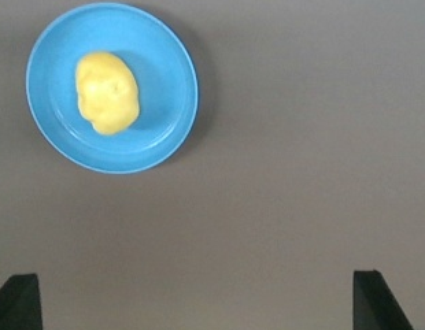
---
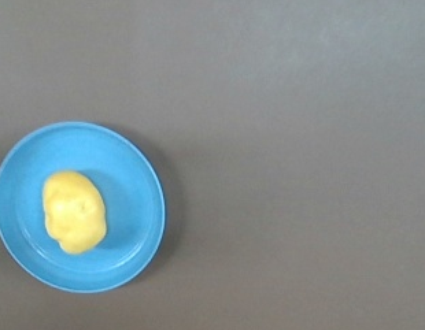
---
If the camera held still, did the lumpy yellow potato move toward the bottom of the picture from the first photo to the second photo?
Yes.
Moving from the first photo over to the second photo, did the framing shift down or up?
Up.
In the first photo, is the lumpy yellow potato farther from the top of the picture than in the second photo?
No.
